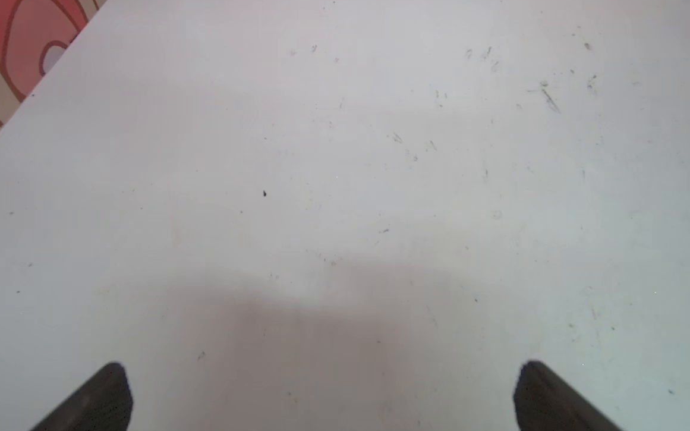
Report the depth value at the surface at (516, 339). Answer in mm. 160 millimetres
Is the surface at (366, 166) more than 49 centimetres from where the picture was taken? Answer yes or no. no
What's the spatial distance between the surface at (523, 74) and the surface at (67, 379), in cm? 25.9 centimetres
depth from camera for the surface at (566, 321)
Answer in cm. 16.2 centimetres
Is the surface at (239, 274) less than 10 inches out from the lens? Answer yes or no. yes
